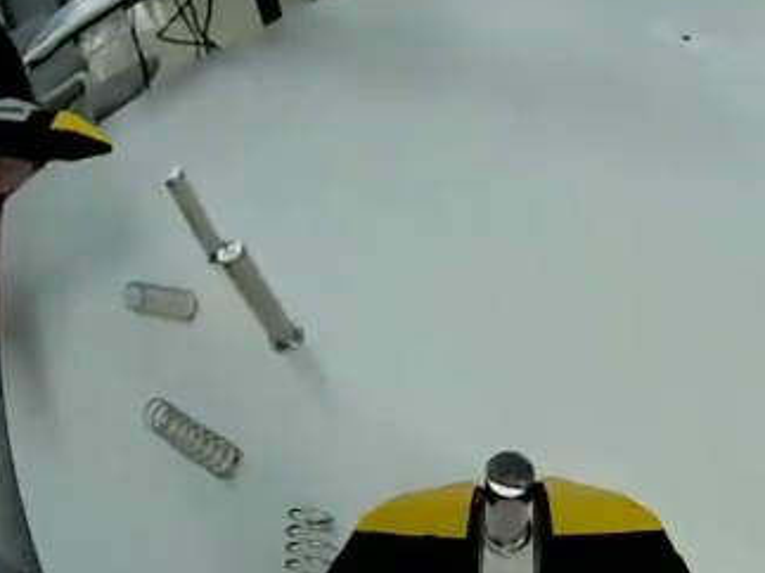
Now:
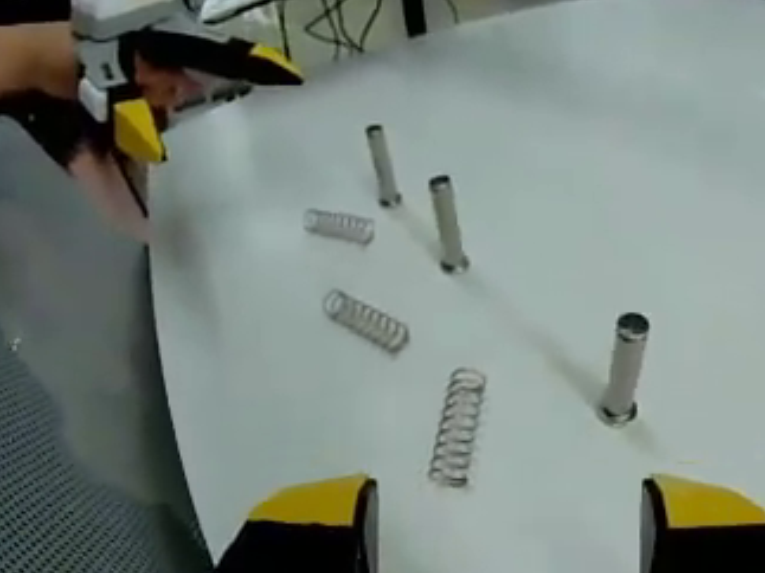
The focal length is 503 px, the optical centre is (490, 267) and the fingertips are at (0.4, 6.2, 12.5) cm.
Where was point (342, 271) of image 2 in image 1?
[167, 361]
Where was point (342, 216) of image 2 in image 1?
[162, 289]
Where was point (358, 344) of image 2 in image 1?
[188, 466]
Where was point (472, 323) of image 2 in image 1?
[312, 422]
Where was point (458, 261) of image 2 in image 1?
[289, 336]
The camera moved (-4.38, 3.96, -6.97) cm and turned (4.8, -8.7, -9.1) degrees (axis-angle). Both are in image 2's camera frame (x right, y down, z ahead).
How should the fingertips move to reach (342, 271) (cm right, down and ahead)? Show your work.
Same point in image 1: (167, 361)
Lens distortion: too large to triangulate
Estimated depth: about 30.1 cm
Right of the camera: about -9.1 cm
Down from the camera: about 0.2 cm
From the fingertips = (right, down, depth) - fingertips = (-9.1, 0.2, 30.1) - (0.4, 6.2, 12.5) = (-9.5, -6.0, 17.6) cm
Between the fingers? no
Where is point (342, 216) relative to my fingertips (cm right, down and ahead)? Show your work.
Same point in image 1: (162, 289)
Lens distortion: too large to triangulate
Estimated depth: about 32.9 cm
Right of the camera: about -10.0 cm
Down from the camera: about -3.5 cm
From the fingertips = (right, down, depth) - fingertips = (-10.0, -3.5, 32.9) - (0.4, 6.2, 12.5) = (-10.4, -9.7, 20.4) cm
Between the fingers? no
